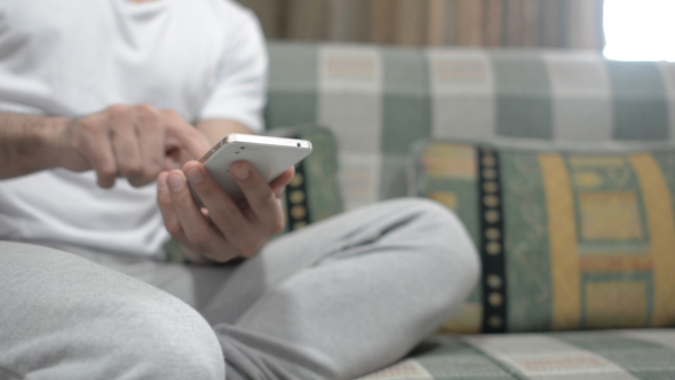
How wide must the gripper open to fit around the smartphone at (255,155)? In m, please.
0.062m
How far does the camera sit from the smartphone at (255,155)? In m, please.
0.652m
